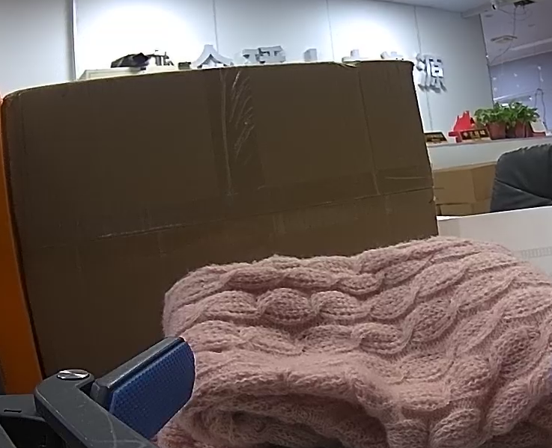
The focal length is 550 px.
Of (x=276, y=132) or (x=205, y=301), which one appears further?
(x=276, y=132)

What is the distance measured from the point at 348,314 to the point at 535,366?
91mm

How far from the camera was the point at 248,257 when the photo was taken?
50.0 centimetres

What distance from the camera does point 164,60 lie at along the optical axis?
377.5 centimetres

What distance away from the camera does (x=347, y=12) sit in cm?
464.7

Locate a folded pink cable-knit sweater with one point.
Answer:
(375, 354)

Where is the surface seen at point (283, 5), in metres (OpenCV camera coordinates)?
(0.020, -1.795, 4.363)

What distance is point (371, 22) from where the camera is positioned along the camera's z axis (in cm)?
477.5

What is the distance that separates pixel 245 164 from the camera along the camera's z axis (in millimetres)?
500

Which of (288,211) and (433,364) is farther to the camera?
(288,211)

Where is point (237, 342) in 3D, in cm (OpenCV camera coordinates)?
(-1.7, 4.9, 22.9)

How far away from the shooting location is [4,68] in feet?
11.069

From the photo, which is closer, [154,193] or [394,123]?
[154,193]

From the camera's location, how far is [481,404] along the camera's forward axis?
0.209 meters

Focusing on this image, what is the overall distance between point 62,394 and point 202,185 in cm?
40.5

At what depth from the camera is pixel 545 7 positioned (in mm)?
4819

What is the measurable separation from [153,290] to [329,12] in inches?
178.49

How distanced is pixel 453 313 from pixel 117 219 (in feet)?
1.015
